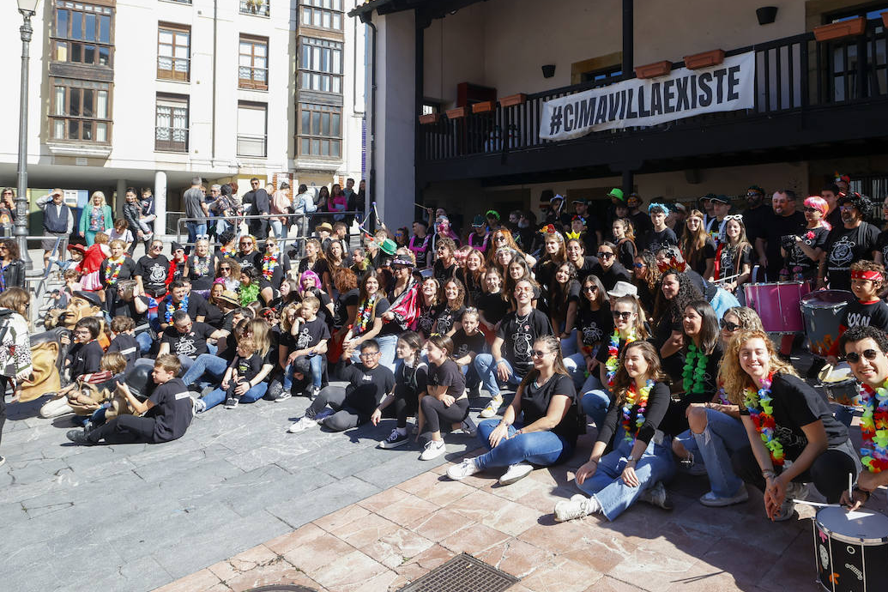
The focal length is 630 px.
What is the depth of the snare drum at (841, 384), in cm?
404.3
